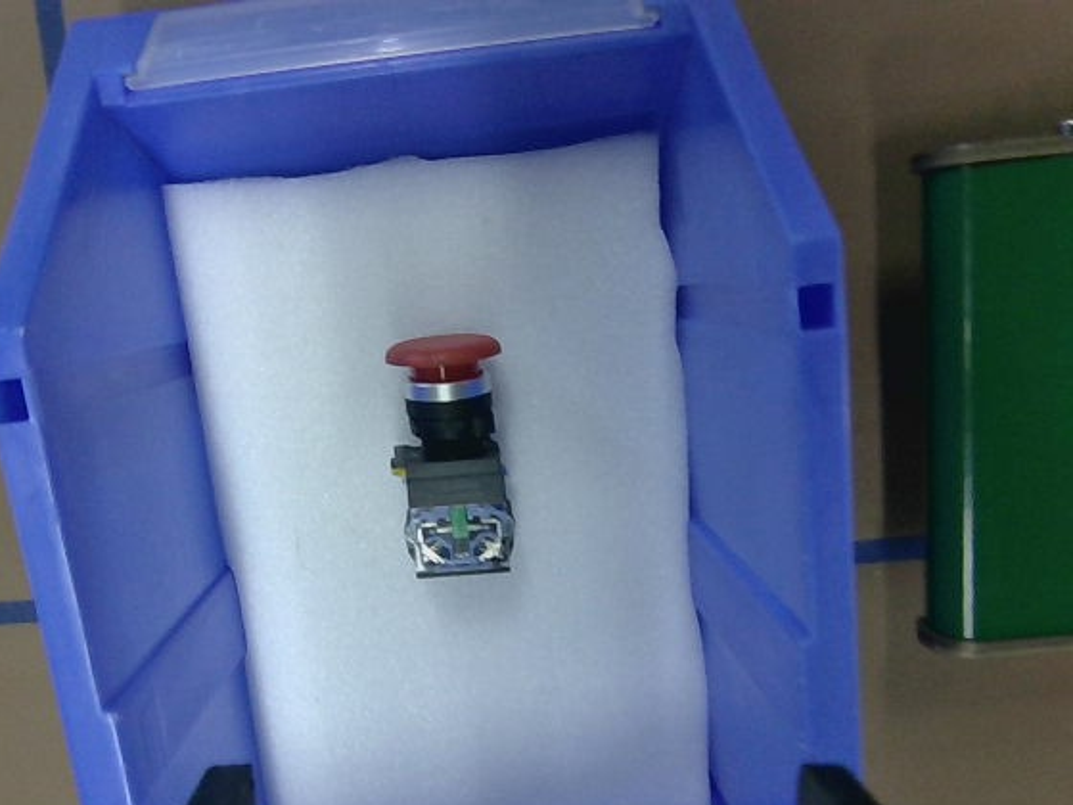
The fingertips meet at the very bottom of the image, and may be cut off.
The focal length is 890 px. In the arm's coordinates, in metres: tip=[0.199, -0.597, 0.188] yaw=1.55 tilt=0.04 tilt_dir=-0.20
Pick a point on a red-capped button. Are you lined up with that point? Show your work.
Red-capped button: pixel (451, 466)
Where the gripper would land: (507, 571)
Error right in the image ≈ -0.018 m
Error up in the image ≈ 0.036 m
Image right, in the arm's axes = (cos(yaw), sin(yaw)) = (cos(1.55), sin(1.55)) = (0.021, 1.000)
Image up, in the arm's axes = (-sin(yaw), cos(yaw)) = (-1.000, 0.021)
Move = error right · image right + error up · image up = -0.018 · (0.021, 1.000) + 0.036 · (-1.000, 0.021) = (-0.036, -0.017) m
New position = tip + move = (0.199, -0.597) + (-0.036, -0.017) = (0.163, -0.614) m
Distance to move = √((-0.036)² + (-0.017)²) = 0.040 m
Lined up (within 0.02 m)? 0.040 ≥ 0.02, so no
